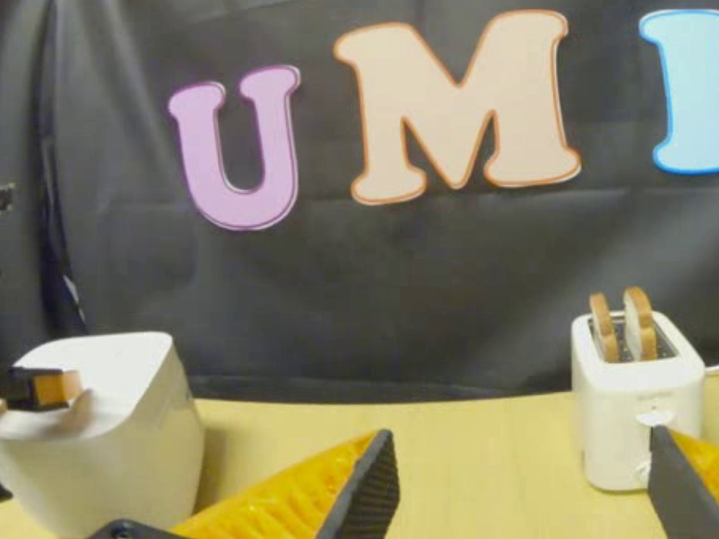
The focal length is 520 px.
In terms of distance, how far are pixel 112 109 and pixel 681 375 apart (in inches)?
42.19

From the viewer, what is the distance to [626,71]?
656 millimetres

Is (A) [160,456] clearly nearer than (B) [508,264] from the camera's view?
Yes

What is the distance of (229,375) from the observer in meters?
0.98

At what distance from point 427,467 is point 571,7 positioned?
793 mm

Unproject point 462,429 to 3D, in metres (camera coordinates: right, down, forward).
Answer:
(0.129, 0.250, 0.661)

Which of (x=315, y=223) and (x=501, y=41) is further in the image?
(x=315, y=223)

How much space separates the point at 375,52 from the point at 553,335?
60.1 centimetres

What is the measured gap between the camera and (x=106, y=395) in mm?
625

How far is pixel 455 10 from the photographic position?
70.6 centimetres

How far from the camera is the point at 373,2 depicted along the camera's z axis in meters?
0.73

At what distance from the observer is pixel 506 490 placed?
1.667ft

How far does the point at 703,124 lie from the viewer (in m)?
0.63

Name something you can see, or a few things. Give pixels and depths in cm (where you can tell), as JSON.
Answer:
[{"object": "cooker", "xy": [108, 437]}, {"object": "cream toaster", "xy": [637, 405], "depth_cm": 41.2}]

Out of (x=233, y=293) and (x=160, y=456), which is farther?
(x=233, y=293)

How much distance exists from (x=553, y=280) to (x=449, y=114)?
1.129 feet

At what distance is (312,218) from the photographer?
2.798 feet

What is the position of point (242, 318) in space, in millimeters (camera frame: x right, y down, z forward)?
(-224, 104, 940)
